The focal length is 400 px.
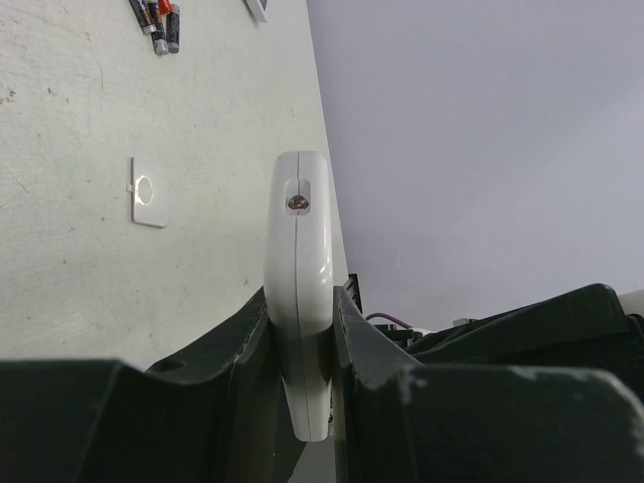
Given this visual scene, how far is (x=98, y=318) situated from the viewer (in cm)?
24.4

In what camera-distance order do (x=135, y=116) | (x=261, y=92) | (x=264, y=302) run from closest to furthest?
(x=264, y=302) → (x=135, y=116) → (x=261, y=92)

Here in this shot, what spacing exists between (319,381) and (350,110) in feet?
2.447

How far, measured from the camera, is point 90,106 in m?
0.254

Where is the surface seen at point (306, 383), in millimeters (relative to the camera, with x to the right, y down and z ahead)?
(-4, 40, 115)

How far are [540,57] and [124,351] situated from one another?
2.539 feet

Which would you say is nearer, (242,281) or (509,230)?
(242,281)

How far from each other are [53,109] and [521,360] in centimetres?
28.8

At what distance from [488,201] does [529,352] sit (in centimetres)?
62.6

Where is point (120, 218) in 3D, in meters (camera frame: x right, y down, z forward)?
(-0.137, -0.019, 0.269)

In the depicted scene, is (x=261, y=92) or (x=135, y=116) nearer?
(x=135, y=116)

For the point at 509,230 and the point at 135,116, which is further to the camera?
the point at 509,230

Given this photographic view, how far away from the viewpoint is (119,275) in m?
0.263

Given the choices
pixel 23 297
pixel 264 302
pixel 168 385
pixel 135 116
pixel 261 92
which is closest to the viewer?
pixel 168 385

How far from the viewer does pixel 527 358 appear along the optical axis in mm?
182

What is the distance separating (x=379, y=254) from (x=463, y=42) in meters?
0.425

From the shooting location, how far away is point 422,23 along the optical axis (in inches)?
28.58

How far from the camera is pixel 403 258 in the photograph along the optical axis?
0.815m

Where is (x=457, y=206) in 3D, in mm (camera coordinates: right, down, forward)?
(266, -76, 765)

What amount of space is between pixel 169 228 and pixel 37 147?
0.370 feet

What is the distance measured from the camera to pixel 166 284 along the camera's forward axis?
1.003 feet

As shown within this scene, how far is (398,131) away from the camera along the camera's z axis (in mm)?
771

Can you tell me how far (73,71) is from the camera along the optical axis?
0.806 feet
